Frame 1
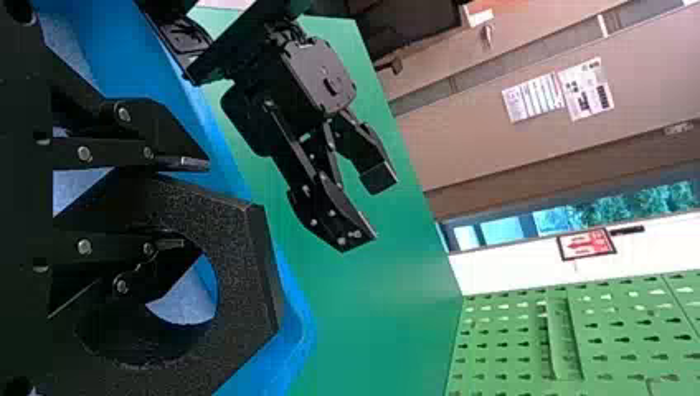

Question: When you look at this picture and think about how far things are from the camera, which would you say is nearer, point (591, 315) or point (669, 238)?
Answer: I'd say point (591, 315).

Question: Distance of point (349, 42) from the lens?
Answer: The camera is 0.87 meters from point (349, 42).

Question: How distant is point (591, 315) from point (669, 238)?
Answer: roughly 0.54 meters

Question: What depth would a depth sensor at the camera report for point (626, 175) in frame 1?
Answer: It's roughly 2.02 meters from the lens.

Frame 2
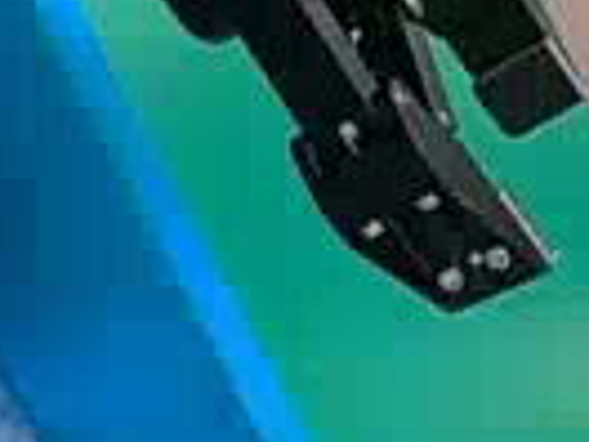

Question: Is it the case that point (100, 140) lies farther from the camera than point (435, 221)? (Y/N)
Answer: Y.

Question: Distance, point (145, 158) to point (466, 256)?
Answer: My estimate is 0.13 meters.

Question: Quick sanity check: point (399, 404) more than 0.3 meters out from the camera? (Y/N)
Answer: Y.

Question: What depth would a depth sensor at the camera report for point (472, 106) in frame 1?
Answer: Estimated at 2.25 meters.

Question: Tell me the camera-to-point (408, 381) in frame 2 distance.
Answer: That's 0.58 meters.

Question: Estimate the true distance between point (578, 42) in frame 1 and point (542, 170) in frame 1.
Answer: My estimate is 0.75 meters.

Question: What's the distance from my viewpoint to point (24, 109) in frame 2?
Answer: Around 0.29 meters.

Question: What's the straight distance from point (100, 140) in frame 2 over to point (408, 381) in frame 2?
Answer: Best guess: 0.34 meters.

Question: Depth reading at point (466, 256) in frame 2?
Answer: Somewhere near 0.19 meters.

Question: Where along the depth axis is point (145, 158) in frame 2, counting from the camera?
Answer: 0.30 meters.

